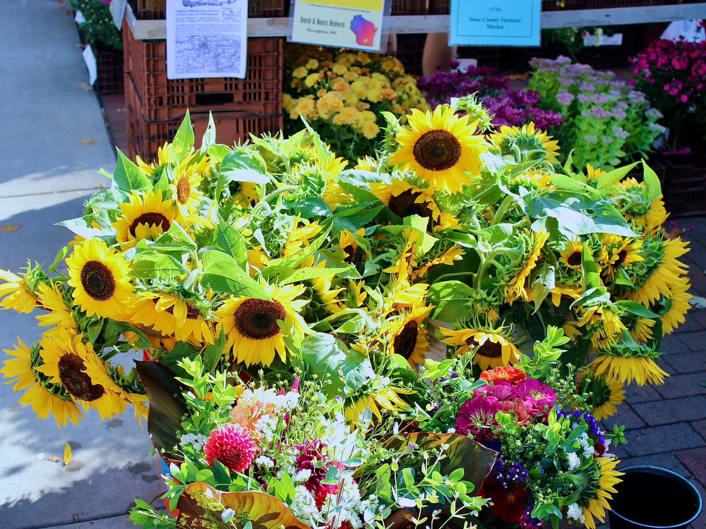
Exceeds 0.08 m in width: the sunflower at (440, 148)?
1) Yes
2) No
1) Yes
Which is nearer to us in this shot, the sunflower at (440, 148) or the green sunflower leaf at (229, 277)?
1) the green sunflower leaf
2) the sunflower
1) the green sunflower leaf
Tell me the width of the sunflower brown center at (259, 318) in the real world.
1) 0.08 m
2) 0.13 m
1) 0.08 m
